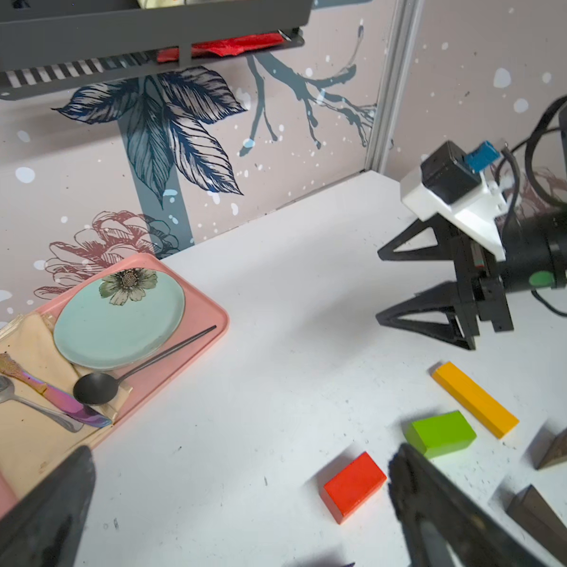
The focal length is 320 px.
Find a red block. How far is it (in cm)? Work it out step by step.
Location: (358, 480)
Edges: (328, 507), (377, 466)
Size in pixels = sqrt((377 - 328)^2 + (507 - 466)^2) = 64 px
Real size ≈ 6.3 cm
Distance = focal length * real size / size in pixels = 320 * 6.3 / 64 = 31.5 cm
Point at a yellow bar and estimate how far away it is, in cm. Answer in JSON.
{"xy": [488, 411], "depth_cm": 38.0}
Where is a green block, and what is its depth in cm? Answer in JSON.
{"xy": [441, 435], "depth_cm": 35.0}
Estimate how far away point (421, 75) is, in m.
0.737
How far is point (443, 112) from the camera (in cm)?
73.2
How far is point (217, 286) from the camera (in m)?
0.576
